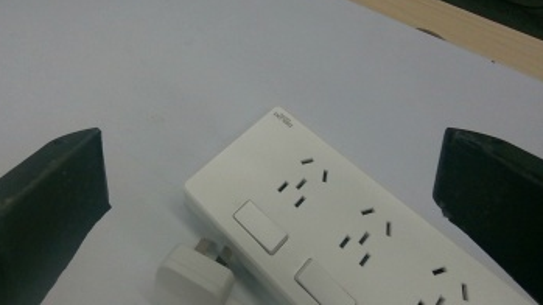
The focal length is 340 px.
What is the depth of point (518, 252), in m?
0.069
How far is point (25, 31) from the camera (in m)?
0.295
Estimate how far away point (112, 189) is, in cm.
21.6
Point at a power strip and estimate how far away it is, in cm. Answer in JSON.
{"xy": [338, 246], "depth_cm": 17.8}
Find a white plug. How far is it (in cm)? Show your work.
Location: (195, 280)
Edges: (157, 271), (231, 271)
Apparent size = 231 - 157 = 74 px
Real size ≈ 3.5 cm
Depth = focal length × real size / apparent size = 340 × 3.5 / 74 = 16.1 cm
